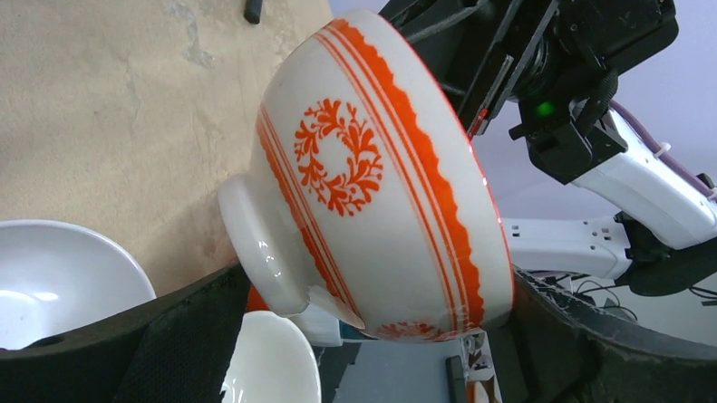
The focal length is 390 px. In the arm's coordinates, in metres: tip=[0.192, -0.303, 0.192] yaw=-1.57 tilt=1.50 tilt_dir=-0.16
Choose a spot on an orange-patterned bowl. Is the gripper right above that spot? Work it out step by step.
Orange-patterned bowl: pixel (359, 209)
Spot straight below the gripper: (68, 317)
Offset right in the picture: about -0.053 m (as if seen from straight overhead; perspective puts the point's pixel right of the landing spot)
Offset up in the picture: about -0.010 m (as if seen from straight overhead; perspective puts the point's pixel above the landing spot)
Picture right, in the arm's axes = (cos(yaw), sin(yaw)) = (cos(-1.57), sin(-1.57)) = (0.001, -1.000)
Picture up, in the arm's axes = (-sin(yaw), cos(yaw)) = (1.000, 0.001)
Move = offset right * picture right + offset up * picture up = -0.053 * (0.001, -1.000) + (-0.010) * (1.000, 0.001) = (-0.010, 0.053) m
Goal = tip + move = (0.192, -0.303) + (-0.010, 0.053) = (0.182, -0.250) m
Distance to move = sqrt((-0.010)^2 + 0.053^2) = 0.054 m
Lined up (within 0.02 m)? 0.054 >= 0.02, so no
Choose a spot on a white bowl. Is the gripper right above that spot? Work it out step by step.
White bowl: pixel (72, 281)
Spot straight below the gripper: (68, 317)
Offset right in the picture: about -0.019 m
Offset up in the picture: about 0.010 m
Picture right, in the arm's axes = (cos(yaw), sin(yaw)) = (cos(-1.57), sin(-1.57)) = (0.001, -1.000)
Picture up, in the arm's axes = (-sin(yaw), cos(yaw)) = (1.000, 0.001)
Move = offset right * picture right + offset up * picture up = -0.019 * (0.001, -1.000) + 0.010 * (1.000, 0.001) = (0.010, 0.019) m
Goal = tip + move = (0.192, -0.303) + (0.010, 0.019) = (0.202, -0.284) m
Distance to move = sqrt(0.010^2 + 0.019^2) = 0.021 m
Lined up (within 0.02 m)? 0.021 >= 0.02, so no
